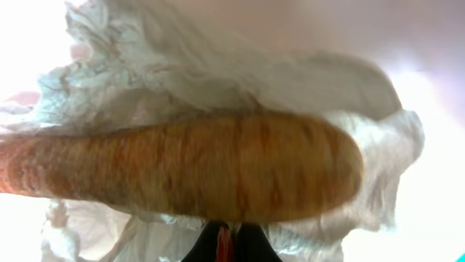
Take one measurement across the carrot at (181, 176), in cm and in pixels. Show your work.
Real size ≈ 3.2 cm
Edge pixels: (181, 121), (181, 214)
Size in the image = 214 - 121 = 93 px
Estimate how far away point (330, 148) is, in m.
0.077
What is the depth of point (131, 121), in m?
0.083
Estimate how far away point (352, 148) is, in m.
0.079
